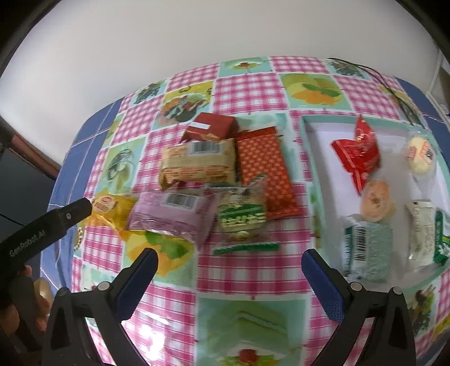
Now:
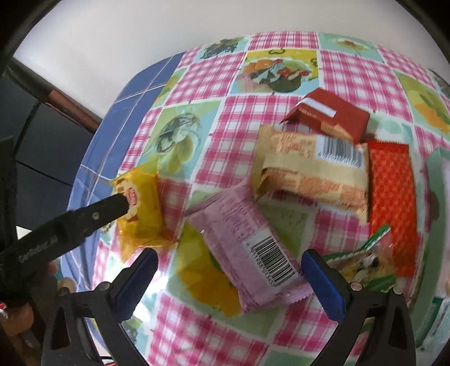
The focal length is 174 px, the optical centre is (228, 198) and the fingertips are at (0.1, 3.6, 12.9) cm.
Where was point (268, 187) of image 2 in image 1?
[166, 181]
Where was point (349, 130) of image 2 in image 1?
[217, 133]
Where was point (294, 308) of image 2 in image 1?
[202, 258]
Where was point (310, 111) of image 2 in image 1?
[193, 130]
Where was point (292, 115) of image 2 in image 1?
[183, 136]
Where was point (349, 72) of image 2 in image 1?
[234, 90]
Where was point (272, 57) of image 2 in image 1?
[181, 95]
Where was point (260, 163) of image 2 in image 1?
[160, 168]
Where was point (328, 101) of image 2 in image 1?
[206, 119]
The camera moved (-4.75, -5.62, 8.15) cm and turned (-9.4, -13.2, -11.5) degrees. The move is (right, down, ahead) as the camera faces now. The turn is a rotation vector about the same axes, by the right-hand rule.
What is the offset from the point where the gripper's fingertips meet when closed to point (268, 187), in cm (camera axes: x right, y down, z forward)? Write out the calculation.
In image 1: (166, 181)
Lens distortion: too large to triangulate
Estimated depth ~ 12.4 cm
Right of the camera = (x - centre x) * depth / focal length = (268 - 228) * 12.4 / 174 = 2.9 cm
Down from the camera = (y - centre y) * depth / focal length = (187 - 198) * 12.4 / 174 = -0.8 cm
Offset = (right, down, depth) - fingertips = (2.9, -0.8, 12.4) - (0.1, 3.6, 12.9) = (2.8, -4.4, -0.5) cm
If I closed now, would that point be between the fingertips? no
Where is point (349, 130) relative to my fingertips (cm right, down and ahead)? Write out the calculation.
In image 1: (217, 133)
Lens distortion: too large to triangulate
Estimated depth ~ 11.0 cm
Right of the camera ~ 10.1 cm
Down from the camera ~ -5.6 cm
Offset = (right, down, depth) - fingertips = (10.1, -5.6, 11.0) - (0.1, 3.6, 12.9) = (10.0, -9.2, -1.9) cm
If I closed now, would that point be between the fingertips? no
